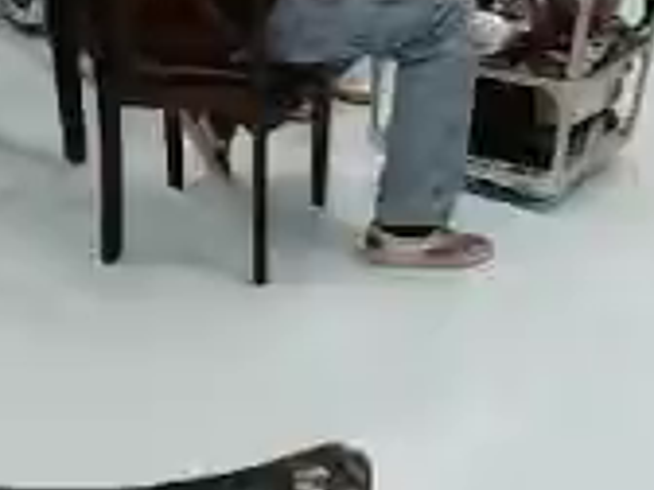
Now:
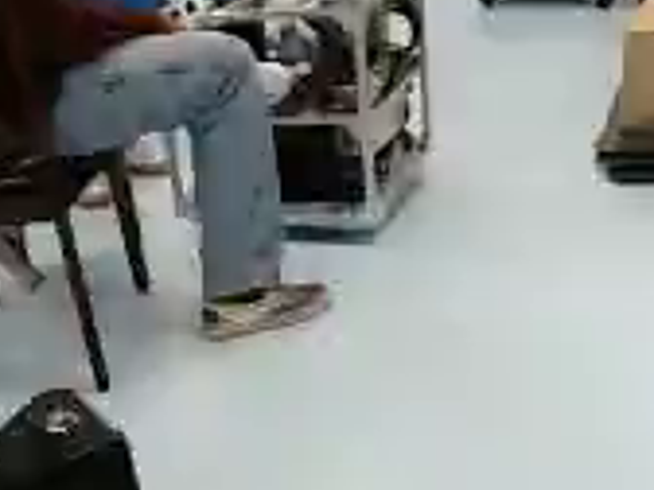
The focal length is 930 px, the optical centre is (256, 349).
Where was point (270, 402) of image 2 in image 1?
[407, 332]
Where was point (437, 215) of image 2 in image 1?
[623, 199]
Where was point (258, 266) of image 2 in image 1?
[431, 205]
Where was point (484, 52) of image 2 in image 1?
out of view
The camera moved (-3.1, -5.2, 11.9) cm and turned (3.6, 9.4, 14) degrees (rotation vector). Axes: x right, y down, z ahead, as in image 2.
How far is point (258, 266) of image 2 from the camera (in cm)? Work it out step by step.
Match in image 1: (431, 205)
Lens distortion: small
With the camera's turn undone = (431, 205) rotated by (-3.6, -9.4, -14) degrees = (245, 247)
Shift in y = 247 - 266 = -19 px
Pixels from centre = 247 - 349 = -102 px
Depth = (focal length · move down - pixels from centre · move ahead) / shift = (930 · (-5.2) - (-102) · 11.9) / (-19) = (-4836 - (-1213.8)) / (-19) = -3622.2 / (-19) = 190.6 cm
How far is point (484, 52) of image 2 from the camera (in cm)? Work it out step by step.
Match in image 1: out of view, so can't triangulate
Depth ≈ 389.2 cm
